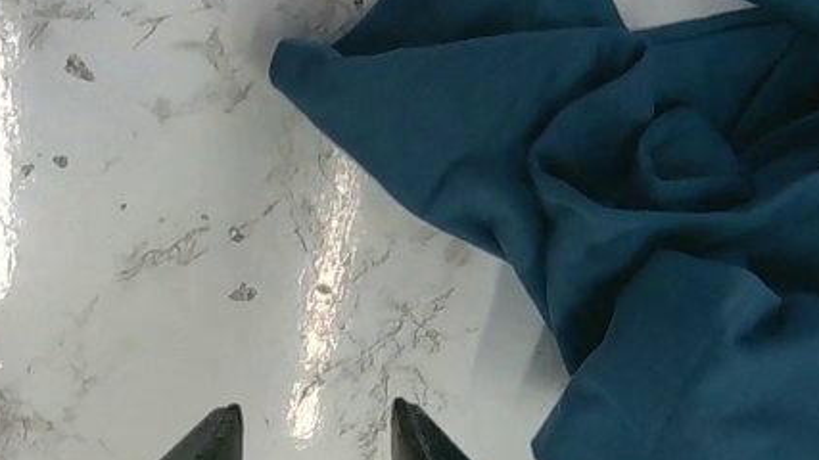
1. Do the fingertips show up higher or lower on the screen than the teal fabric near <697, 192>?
The fingertips are lower in the image.
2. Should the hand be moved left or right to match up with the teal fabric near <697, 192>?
From what I can see, right.
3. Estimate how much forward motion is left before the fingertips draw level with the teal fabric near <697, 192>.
Estimated 13.1 centimetres.
